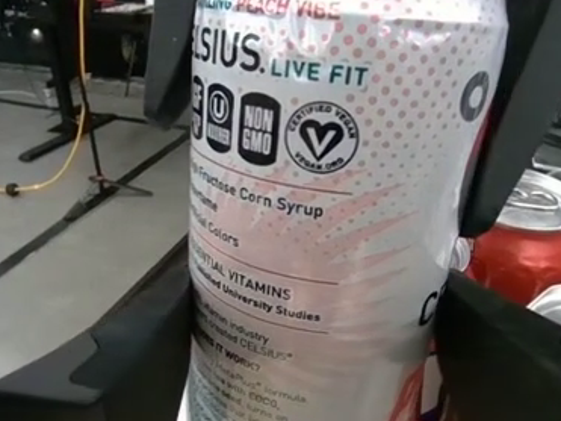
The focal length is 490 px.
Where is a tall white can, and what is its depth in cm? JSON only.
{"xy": [348, 47], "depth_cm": 6.6}
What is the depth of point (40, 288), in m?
1.751
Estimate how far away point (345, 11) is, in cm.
6.4
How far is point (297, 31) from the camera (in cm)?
6.7
